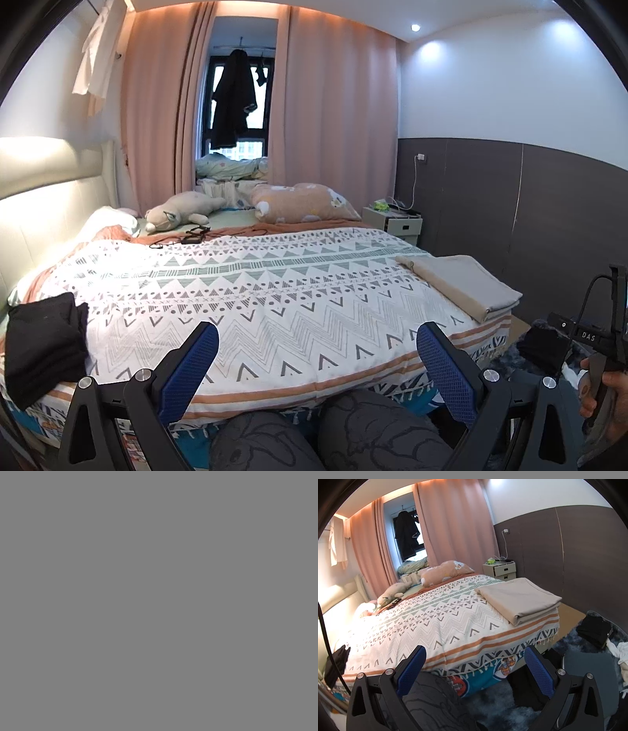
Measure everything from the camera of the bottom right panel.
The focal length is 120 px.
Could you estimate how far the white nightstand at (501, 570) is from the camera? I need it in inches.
Maybe 67.0 in.
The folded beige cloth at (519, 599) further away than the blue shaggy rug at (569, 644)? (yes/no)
No.
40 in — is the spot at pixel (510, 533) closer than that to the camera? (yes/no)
No.
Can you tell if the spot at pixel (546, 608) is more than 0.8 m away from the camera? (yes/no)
No.
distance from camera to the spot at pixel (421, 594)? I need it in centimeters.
Roughly 108.1 cm from the viewpoint.
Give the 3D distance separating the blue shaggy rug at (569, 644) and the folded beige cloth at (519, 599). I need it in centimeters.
I get 61.4 cm.
